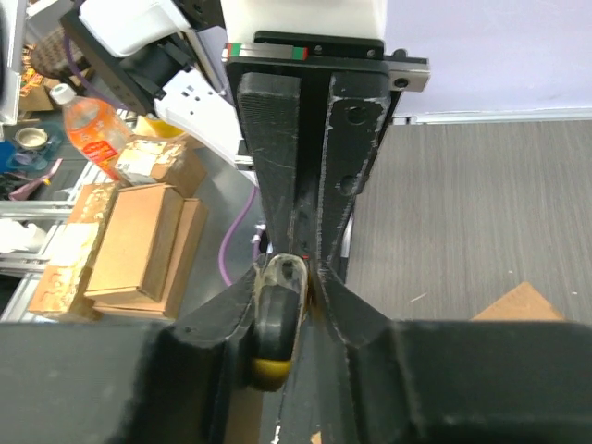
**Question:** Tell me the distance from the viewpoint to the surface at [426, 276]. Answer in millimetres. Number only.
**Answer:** 500

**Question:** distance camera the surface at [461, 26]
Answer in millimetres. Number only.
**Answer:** 542

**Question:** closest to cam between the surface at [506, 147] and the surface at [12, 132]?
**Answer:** surface at [506, 147]

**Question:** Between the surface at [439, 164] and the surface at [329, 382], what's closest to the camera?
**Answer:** surface at [329, 382]

